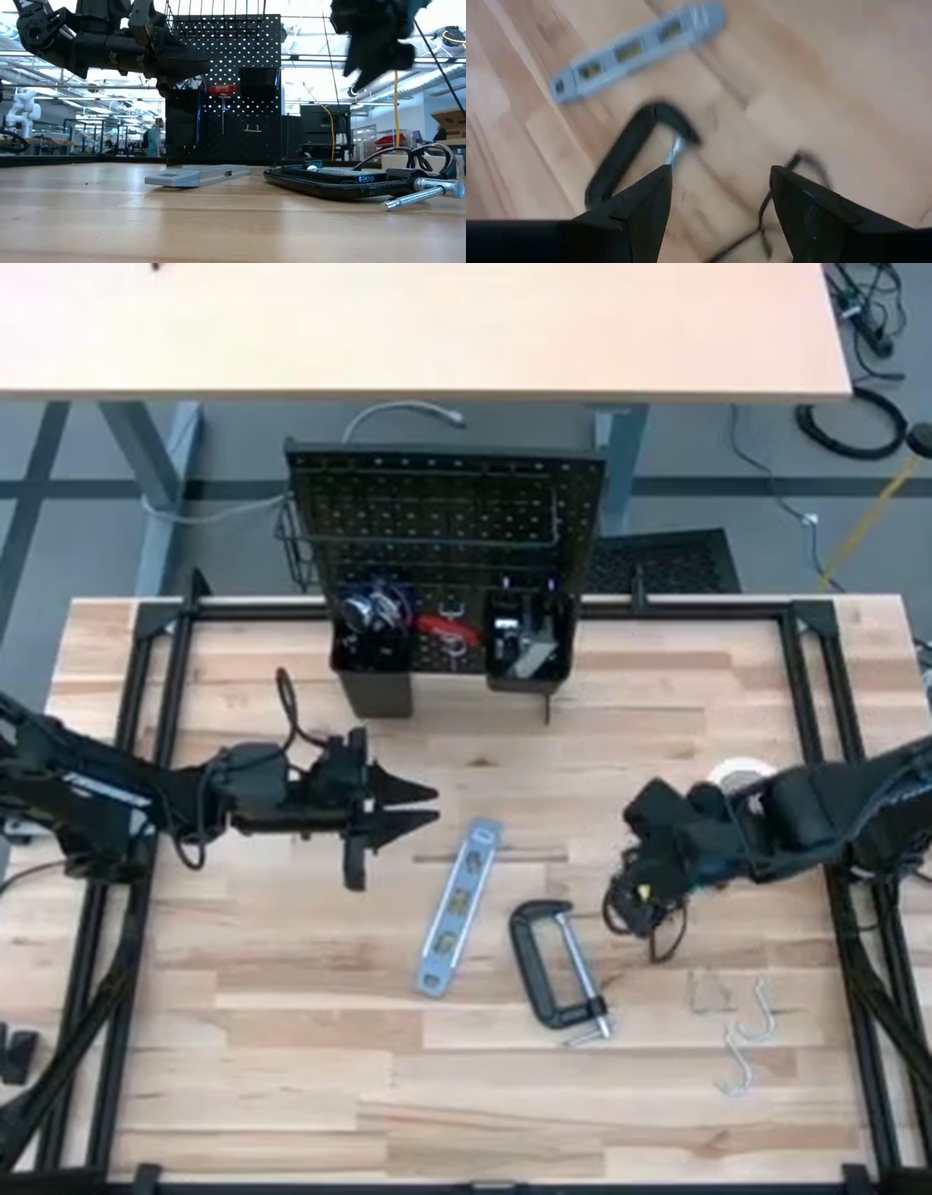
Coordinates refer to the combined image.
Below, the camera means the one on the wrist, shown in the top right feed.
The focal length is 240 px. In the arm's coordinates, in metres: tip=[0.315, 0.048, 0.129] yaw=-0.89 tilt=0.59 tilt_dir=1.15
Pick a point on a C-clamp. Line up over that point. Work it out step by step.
C-clamp: at (620, 154)
Where the gripper would land: (749, 171)
Error right in the image ≈ -0.137 m
Error up in the image ≈ 0.017 m
Image right, in the arm's axes = (cos(yaw), sin(yaw)) = (cos(-0.89), sin(-0.89)) = (0.629, -0.777)
Image up, in the arm's axes = (-sin(yaw), cos(yaw)) = (0.777, 0.629)
Move = error right * image right + error up * image up = -0.137 * (0.629, -0.777) + 0.017 * (0.777, 0.629) = (-0.073, 0.117) m
Target = tip + move = (0.315, 0.048) + (-0.073, 0.117) = (0.242, 0.165) m
Distance to move = sqrt((-0.073)^2 + 0.117^2) = 0.138 m
Lined up before the move (within 0.02 m)? 0.138 >= 0.02, so no
